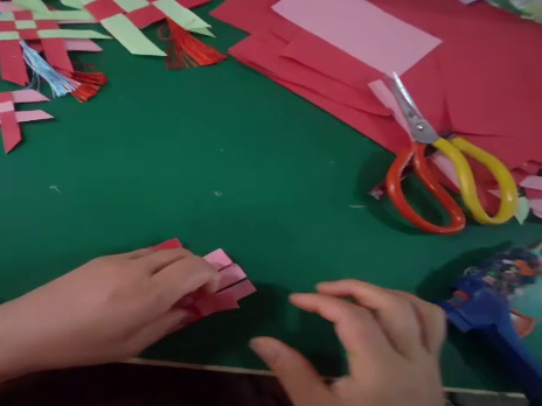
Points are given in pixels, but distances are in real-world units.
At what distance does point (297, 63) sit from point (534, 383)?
379 mm

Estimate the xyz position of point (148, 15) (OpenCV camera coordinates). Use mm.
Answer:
(-119, -240, 335)

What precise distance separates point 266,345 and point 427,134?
0.888 feet

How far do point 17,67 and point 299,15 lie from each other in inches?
11.10

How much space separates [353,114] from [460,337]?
0.252 metres

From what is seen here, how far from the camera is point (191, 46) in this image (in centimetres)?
33.7

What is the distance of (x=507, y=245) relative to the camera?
1.211 ft

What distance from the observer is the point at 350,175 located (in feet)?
1.130

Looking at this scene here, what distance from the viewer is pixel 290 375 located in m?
0.216

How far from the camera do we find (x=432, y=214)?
0.352m

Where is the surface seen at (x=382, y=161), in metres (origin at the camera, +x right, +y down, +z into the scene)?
(0.092, -0.049, 0.358)

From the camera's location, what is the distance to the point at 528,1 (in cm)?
45.8

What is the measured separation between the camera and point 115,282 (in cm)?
19.5

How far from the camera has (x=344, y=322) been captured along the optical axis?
21.9 centimetres

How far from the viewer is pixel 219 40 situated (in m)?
0.352

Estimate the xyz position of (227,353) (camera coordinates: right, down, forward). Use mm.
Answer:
(-34, 143, 265)
